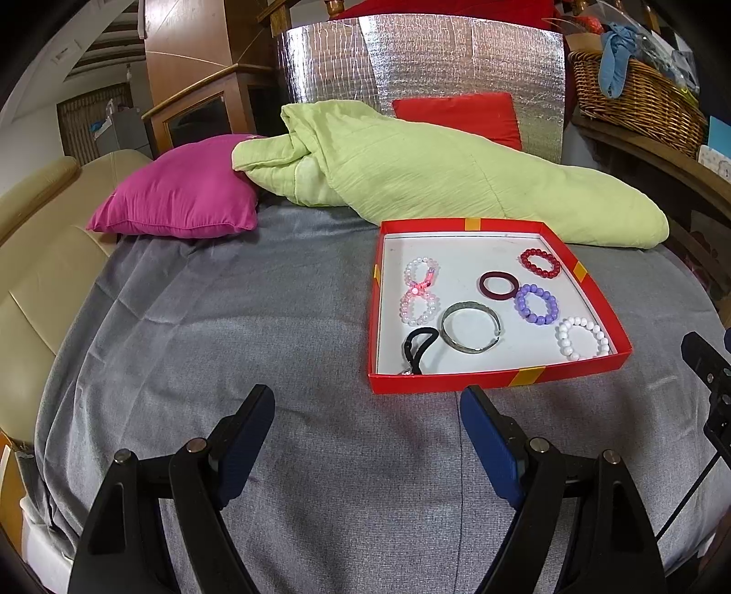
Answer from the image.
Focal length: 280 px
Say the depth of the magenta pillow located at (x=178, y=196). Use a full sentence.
From the viewpoint of this photo, the magenta pillow located at (x=178, y=196) is 41.5 centimeters away.
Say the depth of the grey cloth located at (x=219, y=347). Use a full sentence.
From the viewpoint of this photo, the grey cloth located at (x=219, y=347) is 29.7 centimeters away.
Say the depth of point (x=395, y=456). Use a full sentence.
From the viewpoint of this photo, point (x=395, y=456) is 19.1 centimeters away.
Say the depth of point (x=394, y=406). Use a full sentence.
From the viewpoint of this photo, point (x=394, y=406) is 22.4 centimeters away.
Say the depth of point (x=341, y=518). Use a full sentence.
From the viewpoint of this photo, point (x=341, y=518) is 15.9 centimeters away.
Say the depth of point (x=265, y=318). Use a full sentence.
From the viewpoint of this photo, point (x=265, y=318) is 32.2 centimeters away.
